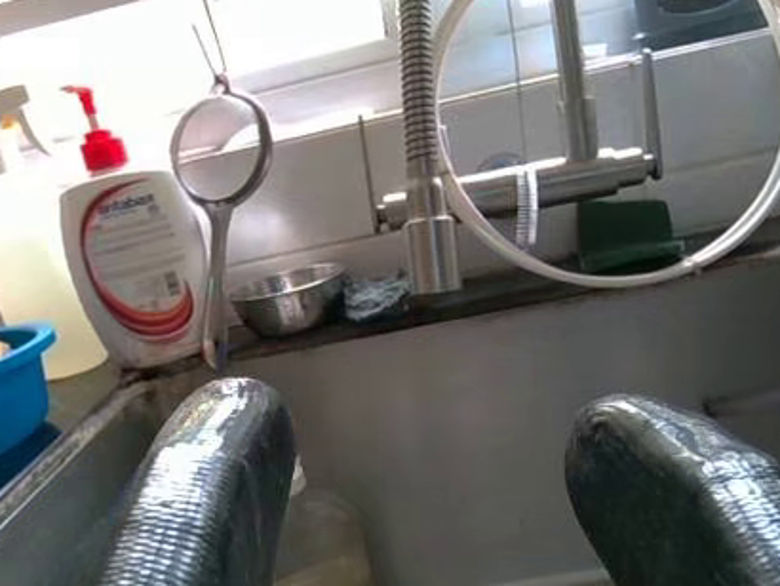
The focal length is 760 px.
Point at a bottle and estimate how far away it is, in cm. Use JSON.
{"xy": [130, 229], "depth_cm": 50.6}
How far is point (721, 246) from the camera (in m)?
0.477
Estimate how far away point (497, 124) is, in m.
0.528
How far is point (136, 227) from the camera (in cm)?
50.7
